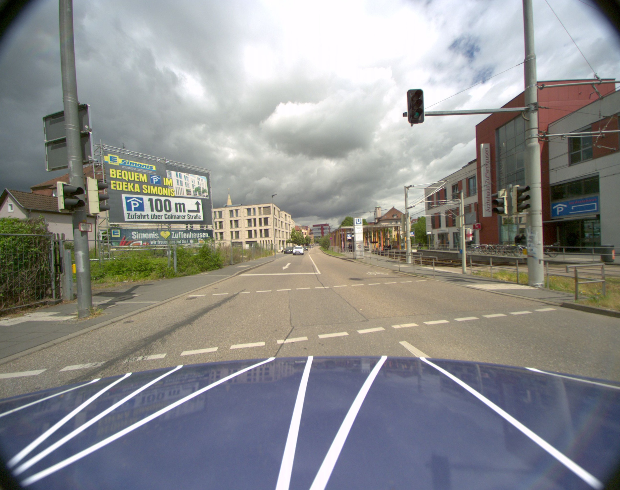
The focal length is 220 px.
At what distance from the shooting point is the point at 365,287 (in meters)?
8.55

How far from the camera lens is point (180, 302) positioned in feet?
22.5

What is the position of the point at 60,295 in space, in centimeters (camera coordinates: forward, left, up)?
(635, 730, -139)

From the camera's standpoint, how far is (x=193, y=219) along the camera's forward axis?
1570 cm

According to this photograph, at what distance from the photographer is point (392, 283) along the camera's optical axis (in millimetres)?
9258

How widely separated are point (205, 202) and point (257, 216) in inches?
1978

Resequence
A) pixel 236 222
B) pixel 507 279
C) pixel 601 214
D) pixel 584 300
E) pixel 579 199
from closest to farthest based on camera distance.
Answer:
pixel 584 300 → pixel 507 279 → pixel 601 214 → pixel 579 199 → pixel 236 222

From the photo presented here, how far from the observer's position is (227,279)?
36.1 ft

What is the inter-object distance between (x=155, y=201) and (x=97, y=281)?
563cm

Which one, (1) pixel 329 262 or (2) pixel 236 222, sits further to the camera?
(2) pixel 236 222

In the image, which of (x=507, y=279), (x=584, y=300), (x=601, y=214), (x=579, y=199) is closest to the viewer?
(x=584, y=300)

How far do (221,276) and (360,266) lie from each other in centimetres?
967

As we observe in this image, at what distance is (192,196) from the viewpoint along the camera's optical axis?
15.7m

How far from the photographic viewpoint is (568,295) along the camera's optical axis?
6282mm

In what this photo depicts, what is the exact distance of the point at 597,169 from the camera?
57.3 feet

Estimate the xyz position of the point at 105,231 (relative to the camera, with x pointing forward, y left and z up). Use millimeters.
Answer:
(27104, 25601, 1939)

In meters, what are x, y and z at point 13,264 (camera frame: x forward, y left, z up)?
(5.41, 7.39, -0.41)

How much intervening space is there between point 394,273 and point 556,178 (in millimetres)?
21543

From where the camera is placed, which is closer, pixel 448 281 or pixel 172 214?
pixel 448 281

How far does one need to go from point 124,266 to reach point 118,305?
6.70 m

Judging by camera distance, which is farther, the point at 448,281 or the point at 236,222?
the point at 236,222

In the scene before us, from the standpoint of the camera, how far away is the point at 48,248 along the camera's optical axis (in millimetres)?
6037

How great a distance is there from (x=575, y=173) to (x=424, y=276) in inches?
810
